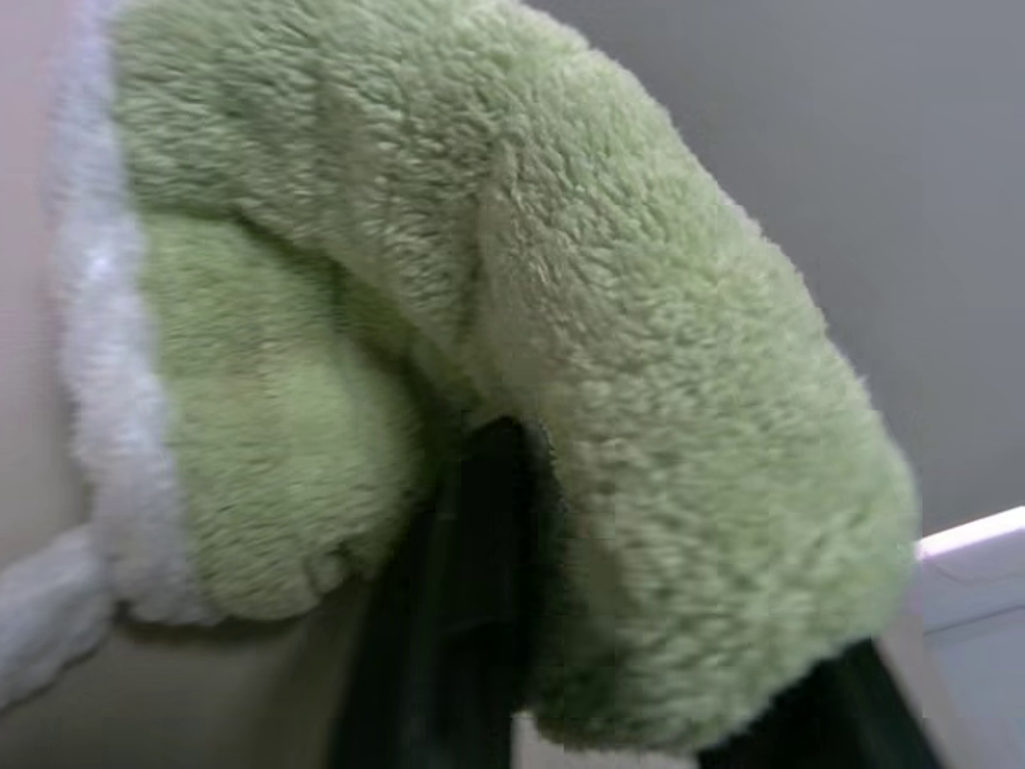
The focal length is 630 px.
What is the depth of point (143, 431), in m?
0.076
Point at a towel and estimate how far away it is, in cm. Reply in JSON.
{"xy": [641, 370], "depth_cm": 6.0}
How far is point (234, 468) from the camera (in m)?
0.080
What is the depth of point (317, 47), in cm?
7.5
